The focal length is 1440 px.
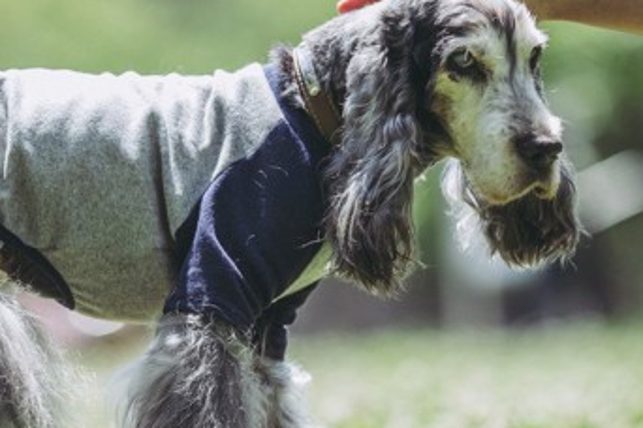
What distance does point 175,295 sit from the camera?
149 inches

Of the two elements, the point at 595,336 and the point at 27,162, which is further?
the point at 595,336

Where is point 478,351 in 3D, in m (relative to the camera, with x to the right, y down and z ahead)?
(1.39, 1.22, 12.85)

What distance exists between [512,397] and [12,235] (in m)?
4.10

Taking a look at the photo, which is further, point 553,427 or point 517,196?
point 553,427

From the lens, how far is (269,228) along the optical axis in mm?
3870

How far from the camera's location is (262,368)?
4216 millimetres

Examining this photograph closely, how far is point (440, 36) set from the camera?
4032mm

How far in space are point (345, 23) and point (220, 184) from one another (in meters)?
0.74

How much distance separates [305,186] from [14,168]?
797 mm

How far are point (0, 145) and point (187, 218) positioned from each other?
1.75 feet

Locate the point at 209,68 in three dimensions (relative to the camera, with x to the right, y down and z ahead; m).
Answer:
(-2.15, -2.80, 27.70)

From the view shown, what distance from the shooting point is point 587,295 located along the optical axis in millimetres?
28449

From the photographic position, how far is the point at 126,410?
3881 mm

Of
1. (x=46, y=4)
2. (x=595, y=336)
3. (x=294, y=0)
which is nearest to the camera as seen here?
(x=595, y=336)

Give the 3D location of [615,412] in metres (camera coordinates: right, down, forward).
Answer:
(1.30, 0.87, 6.40)

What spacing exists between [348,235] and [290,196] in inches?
8.4

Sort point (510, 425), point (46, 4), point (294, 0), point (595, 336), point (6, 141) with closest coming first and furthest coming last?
point (6, 141) → point (510, 425) → point (595, 336) → point (294, 0) → point (46, 4)

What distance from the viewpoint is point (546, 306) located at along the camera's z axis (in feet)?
90.0

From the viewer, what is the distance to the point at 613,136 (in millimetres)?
23233

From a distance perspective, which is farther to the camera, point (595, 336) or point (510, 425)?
point (595, 336)

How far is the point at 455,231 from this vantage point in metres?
4.61

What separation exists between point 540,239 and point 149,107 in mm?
1280
